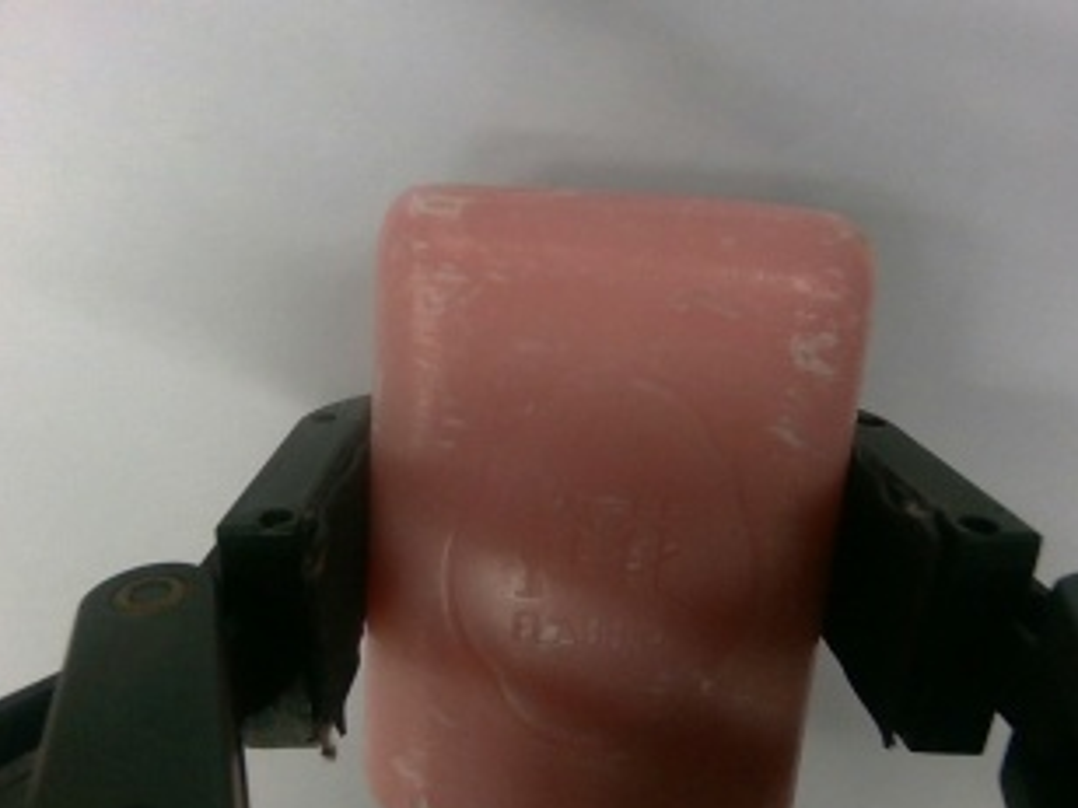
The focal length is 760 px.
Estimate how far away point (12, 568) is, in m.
0.12
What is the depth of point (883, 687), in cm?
7.2
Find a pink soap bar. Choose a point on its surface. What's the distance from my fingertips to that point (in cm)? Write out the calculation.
Where the fingertips would meet: at (569, 463), depth ≈ 11.2 cm
Pink soap bar: at (621, 334), depth ≈ 6.6 cm
Forward = object depth − fingertip depth = 6.6 − 11.2 = -4.6 cm
Right of the fingertips ≈ 0.1 cm
Down from the fingertips ≈ -1.4 cm
Total distance = √(forward² + right² + down²) = √((-4.6)² + 0.1² + (-1.4)²) = 4.8 cm
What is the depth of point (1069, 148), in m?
0.10
